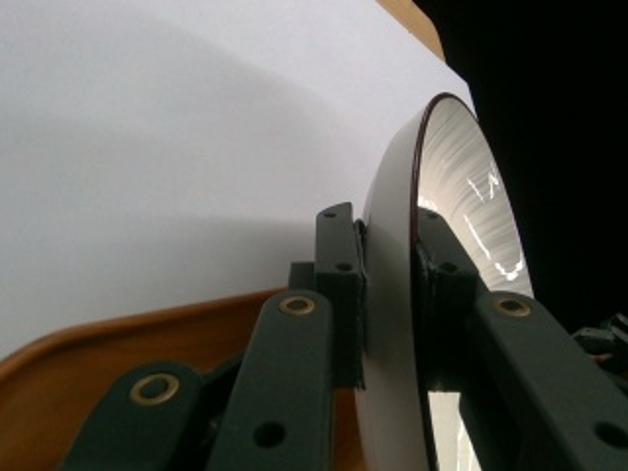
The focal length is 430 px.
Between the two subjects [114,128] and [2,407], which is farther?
[114,128]

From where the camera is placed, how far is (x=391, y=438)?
3.22 inches

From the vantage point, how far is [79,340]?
0.113 meters

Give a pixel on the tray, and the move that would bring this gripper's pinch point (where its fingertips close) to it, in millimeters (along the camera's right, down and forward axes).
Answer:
(65, 362), offset (-78, 30, 0)

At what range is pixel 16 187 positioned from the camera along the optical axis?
117mm

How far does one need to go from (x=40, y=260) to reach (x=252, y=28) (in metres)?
0.159

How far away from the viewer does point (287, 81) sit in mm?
233

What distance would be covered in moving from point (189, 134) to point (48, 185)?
0.059 meters

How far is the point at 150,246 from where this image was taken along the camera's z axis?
0.144m

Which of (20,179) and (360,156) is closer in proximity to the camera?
(20,179)

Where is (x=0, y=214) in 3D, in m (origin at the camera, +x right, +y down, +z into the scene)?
(-0.080, -0.005, 0.113)

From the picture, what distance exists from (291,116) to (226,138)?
0.054 metres

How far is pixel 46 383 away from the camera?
10.7 cm

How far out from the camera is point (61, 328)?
0.117 metres

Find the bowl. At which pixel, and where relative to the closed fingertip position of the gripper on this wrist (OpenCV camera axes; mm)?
(391, 324), offset (1, 16, -25)

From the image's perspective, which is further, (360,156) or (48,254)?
(360,156)

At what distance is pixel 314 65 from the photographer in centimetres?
26.1

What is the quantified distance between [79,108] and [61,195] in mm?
30

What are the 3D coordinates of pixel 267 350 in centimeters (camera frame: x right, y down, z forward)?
(-0.7, 1.7, 6.5)
